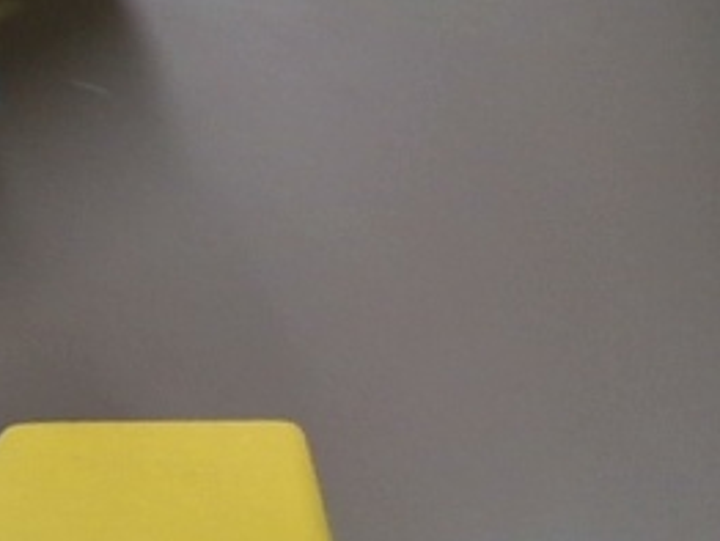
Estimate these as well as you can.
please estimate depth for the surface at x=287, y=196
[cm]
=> roughly 49.6 cm
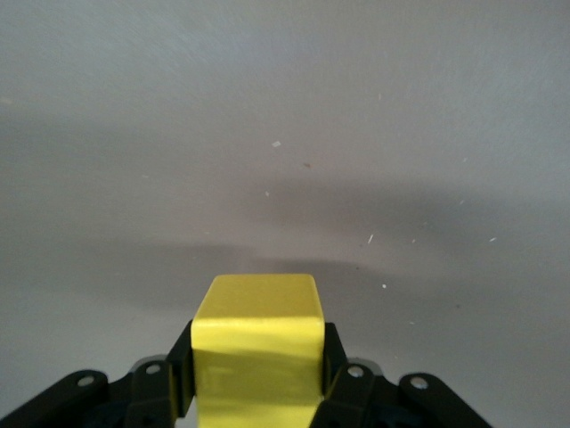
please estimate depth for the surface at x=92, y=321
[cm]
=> roughly 24.6 cm
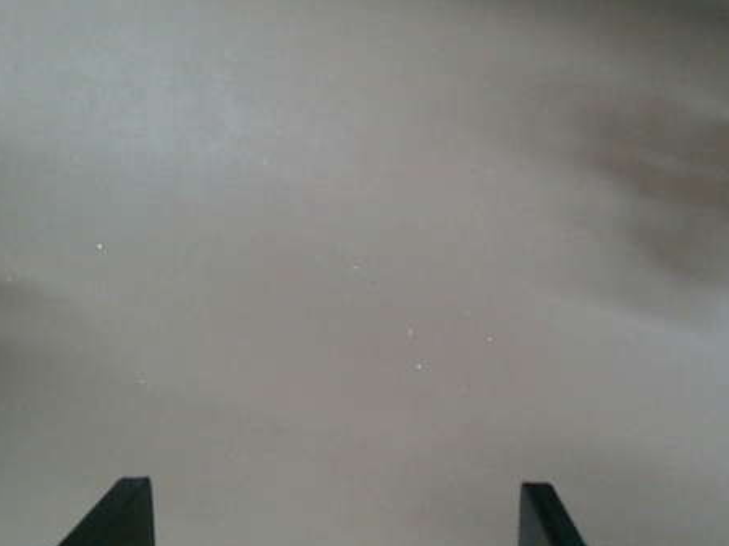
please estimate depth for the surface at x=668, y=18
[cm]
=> roughly 61.7 cm
